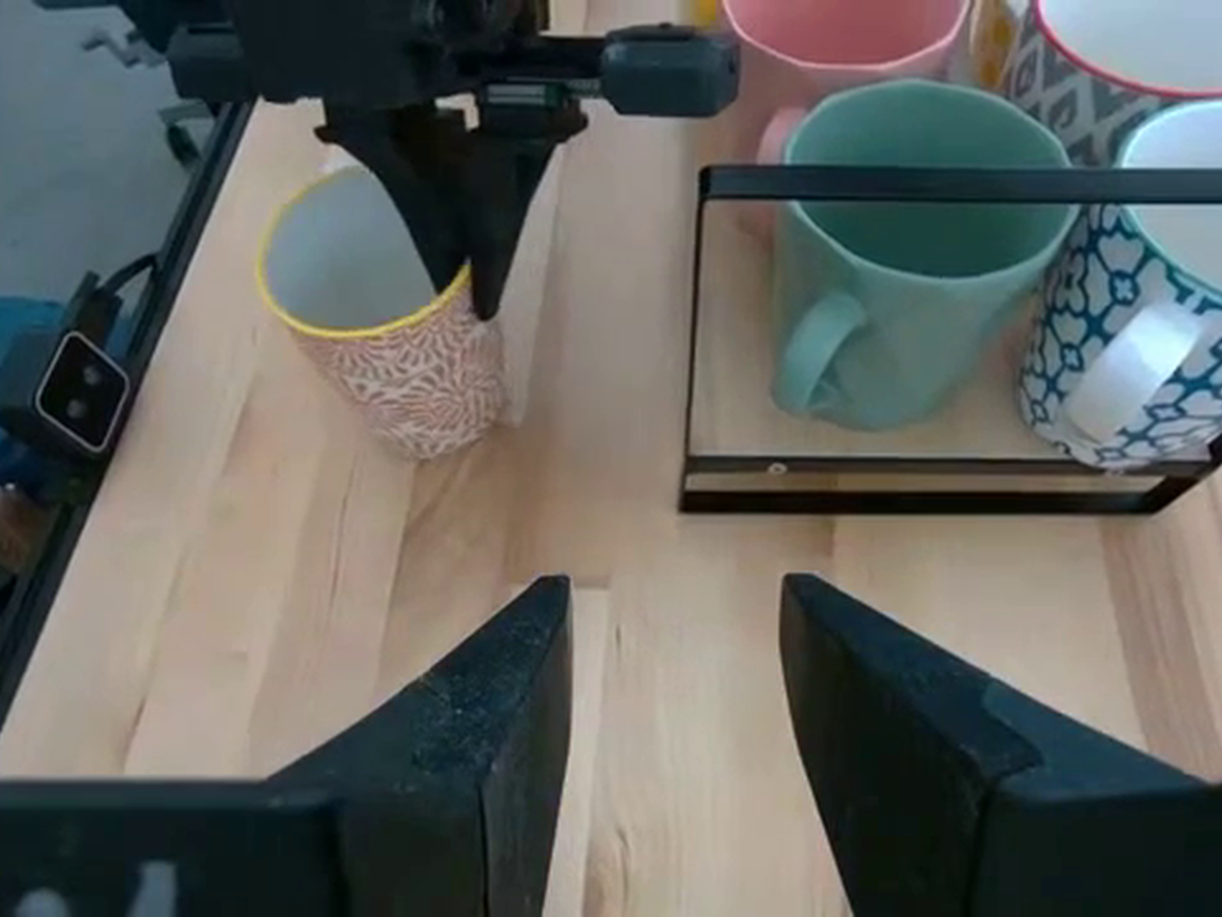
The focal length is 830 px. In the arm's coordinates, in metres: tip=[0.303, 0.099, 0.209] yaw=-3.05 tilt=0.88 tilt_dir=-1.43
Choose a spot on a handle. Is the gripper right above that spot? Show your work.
Handle: at (836, 317)
Going straight down, the gripper lands at: (674, 816)
Error right in the picture ≈ 0.052 m
Error up in the picture ≈ 0.122 m
Picture right, in the arm's axes = (cos(yaw), sin(yaw)) = (cos(-3.05), sin(-3.05)) = (-0.996, -0.091)
Picture up, in the arm's axes = (-sin(yaw), cos(yaw)) = (0.091, -0.996)
Move = error right × picture right + error up × picture up = 0.052 × (-0.996, -0.091) + 0.122 × (0.091, -0.996) = (-0.041, -0.126) m
Target = tip + move = (0.303, 0.099) + (-0.041, -0.126) = (0.262, -0.027) m
Length of the move = √((-0.041)² + (-0.126)²) = 0.133 m
Lined up (within 0.02 m)? 0.133 ≥ 0.02, so no
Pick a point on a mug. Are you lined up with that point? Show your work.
Mug: at (1205, 296)
Going straight down, the gripper lands at: (674, 816)
Error right in the picture ≈ 0.146 m
Error up in the picture ≈ 0.109 m
Picture right, in the arm's axes = (cos(yaw), sin(yaw)) = (cos(-3.05), sin(-3.05)) = (-0.996, -0.091)
Picture up, in the arm's axes = (-sin(yaw), cos(yaw)) = (0.091, -0.996)
Move = error right × picture right + error up × picture up = 0.146 × (-0.996, -0.091) + 0.109 × (0.091, -0.996) = (-0.135, -0.122) m
Target = tip + move = (0.303, 0.099) + (-0.135, -0.122) = (0.168, -0.023) m
Length of the move = √((-0.135)² + (-0.122)²) = 0.182 m
Lined up (within 0.02 m)? 0.182 ≥ 0.02, so no
